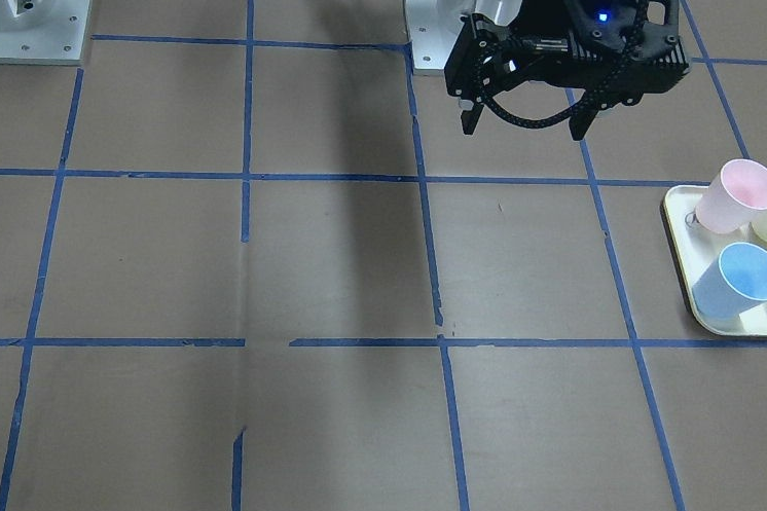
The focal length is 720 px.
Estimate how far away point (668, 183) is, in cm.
99.1
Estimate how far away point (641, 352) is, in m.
0.87
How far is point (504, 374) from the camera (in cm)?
84.4
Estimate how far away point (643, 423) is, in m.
0.83
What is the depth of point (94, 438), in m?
0.79
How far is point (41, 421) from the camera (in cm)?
79.7
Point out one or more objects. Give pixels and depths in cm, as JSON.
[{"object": "pink plastic cup", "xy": [741, 188], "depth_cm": 94.2}]
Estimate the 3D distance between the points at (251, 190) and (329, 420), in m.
0.32
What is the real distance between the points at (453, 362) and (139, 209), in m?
0.44
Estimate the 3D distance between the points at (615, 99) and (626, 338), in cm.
41.5
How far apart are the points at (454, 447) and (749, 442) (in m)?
0.34
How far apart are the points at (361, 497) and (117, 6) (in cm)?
80.4
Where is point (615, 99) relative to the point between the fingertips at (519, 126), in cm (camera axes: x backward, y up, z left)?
3.6, 1.6, -6.4
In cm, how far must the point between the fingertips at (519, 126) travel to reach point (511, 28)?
10.7
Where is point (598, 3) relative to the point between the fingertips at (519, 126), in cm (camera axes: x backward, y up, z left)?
15.0, 5.5, -0.4
